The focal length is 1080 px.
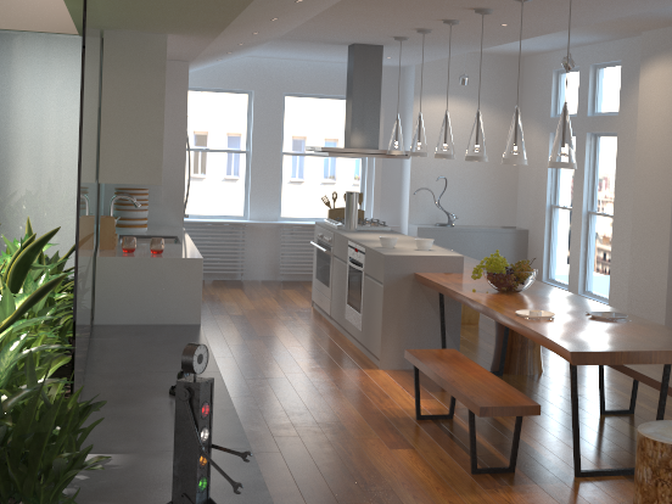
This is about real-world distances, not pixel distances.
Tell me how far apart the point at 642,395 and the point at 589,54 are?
4416mm

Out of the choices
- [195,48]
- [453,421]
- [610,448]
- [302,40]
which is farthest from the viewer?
[302,40]

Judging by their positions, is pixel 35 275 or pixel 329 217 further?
pixel 329 217

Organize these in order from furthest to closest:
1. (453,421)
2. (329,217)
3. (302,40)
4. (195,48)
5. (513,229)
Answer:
(513,229), (329,217), (302,40), (195,48), (453,421)

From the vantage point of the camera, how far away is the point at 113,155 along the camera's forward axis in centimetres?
710

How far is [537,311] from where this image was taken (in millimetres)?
5988

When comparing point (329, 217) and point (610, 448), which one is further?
point (329, 217)

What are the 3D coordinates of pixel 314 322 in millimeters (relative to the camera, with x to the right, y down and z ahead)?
(-183, 624, 9798)

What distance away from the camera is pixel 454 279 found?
7.49 metres

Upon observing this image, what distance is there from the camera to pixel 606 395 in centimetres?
721

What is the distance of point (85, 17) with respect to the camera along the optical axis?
417cm

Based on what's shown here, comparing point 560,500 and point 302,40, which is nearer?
point 560,500

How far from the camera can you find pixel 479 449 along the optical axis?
584cm

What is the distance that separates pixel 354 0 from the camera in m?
6.83

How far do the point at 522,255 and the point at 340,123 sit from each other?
8.64ft

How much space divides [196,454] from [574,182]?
7.87 meters

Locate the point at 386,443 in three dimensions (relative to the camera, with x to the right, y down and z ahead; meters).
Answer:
(0.28, 1.04, 5.92)

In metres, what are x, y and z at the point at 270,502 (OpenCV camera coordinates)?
(-0.22, 0.86, 3.82)

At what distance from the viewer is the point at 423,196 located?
12.2 metres

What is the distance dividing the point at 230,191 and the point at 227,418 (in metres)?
7.70

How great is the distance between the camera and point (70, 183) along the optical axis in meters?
7.72

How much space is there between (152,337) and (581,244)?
5.29 meters

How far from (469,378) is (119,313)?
2.55 meters
